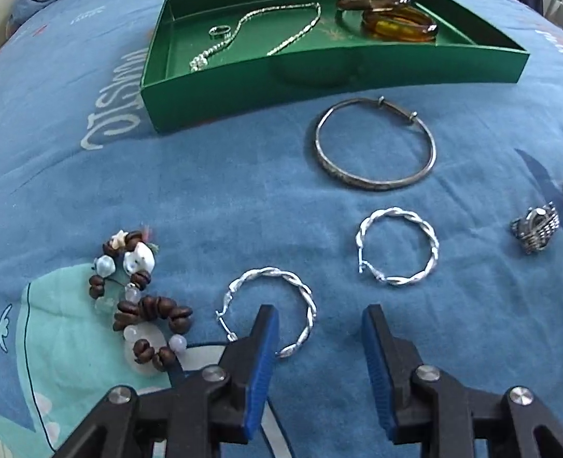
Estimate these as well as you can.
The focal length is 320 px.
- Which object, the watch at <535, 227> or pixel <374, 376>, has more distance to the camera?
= watch at <535, 227>
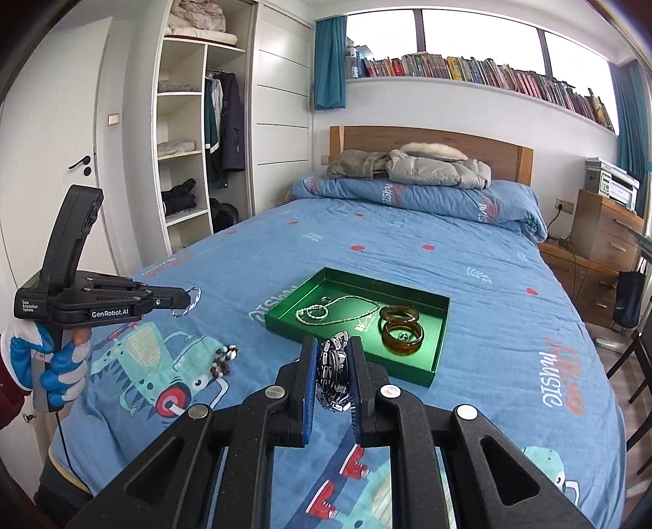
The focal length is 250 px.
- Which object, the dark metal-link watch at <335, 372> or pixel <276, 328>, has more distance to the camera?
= pixel <276, 328>
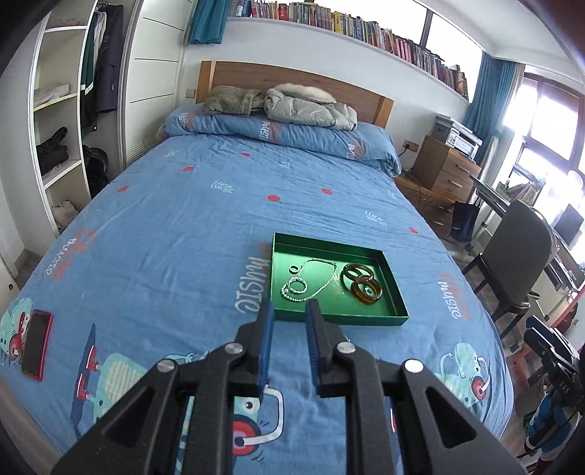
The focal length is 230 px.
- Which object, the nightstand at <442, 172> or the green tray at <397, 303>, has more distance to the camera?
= nightstand
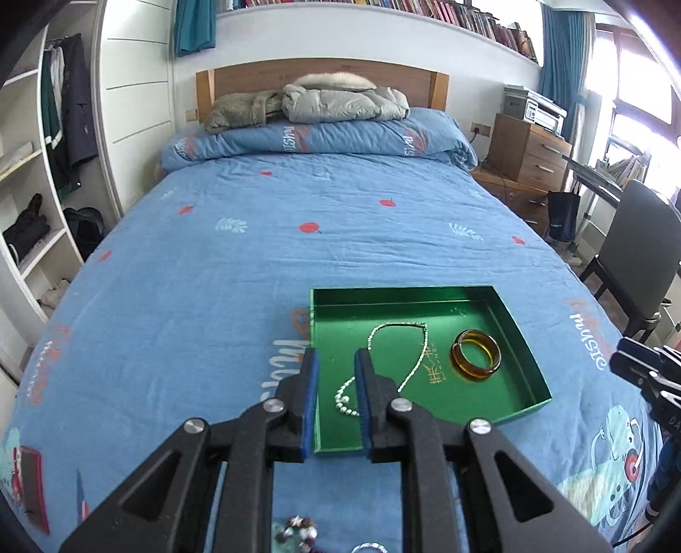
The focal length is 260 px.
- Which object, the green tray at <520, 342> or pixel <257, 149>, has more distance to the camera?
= pixel <257, 149>
